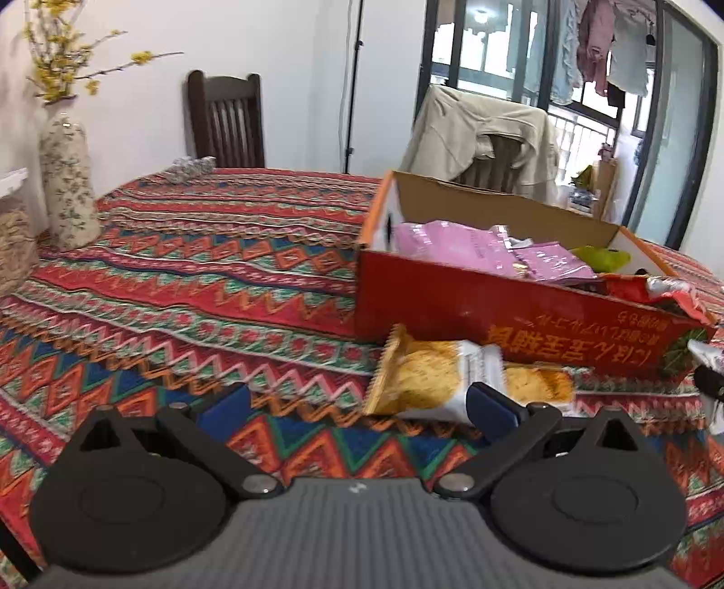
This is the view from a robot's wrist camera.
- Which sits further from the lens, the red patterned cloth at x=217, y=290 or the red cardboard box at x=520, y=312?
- the red patterned cloth
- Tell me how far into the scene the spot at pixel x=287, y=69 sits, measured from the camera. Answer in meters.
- 1.174 m
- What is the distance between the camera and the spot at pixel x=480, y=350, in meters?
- 0.194 m
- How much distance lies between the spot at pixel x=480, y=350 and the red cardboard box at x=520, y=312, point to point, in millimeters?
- 35 mm
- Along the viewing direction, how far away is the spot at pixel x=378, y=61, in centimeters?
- 140.4 cm
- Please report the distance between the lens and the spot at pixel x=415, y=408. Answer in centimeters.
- 17.4 cm
